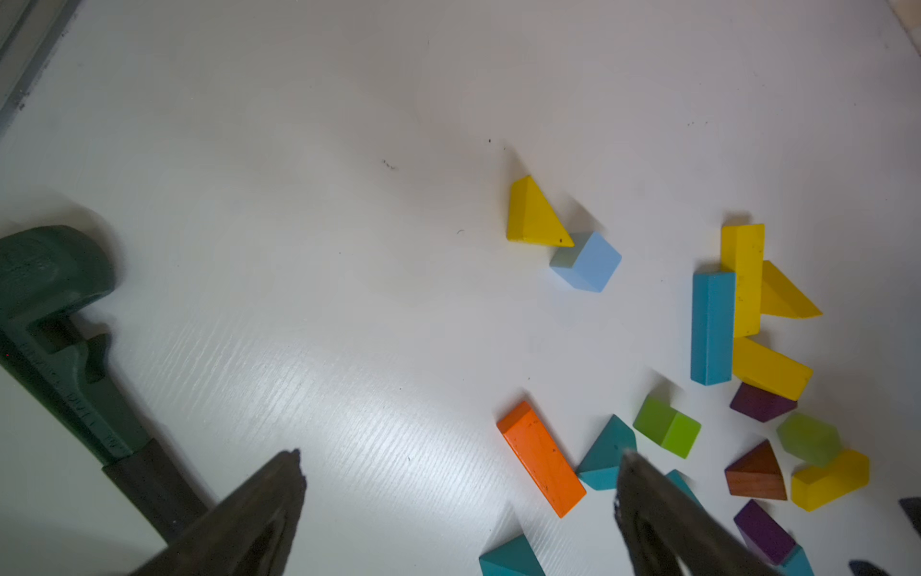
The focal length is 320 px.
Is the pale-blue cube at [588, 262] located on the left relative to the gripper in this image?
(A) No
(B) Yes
A

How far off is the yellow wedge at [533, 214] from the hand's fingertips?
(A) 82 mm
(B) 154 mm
B

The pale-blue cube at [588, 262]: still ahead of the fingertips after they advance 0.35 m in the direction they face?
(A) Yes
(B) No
B

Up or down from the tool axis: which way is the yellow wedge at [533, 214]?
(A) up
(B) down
A

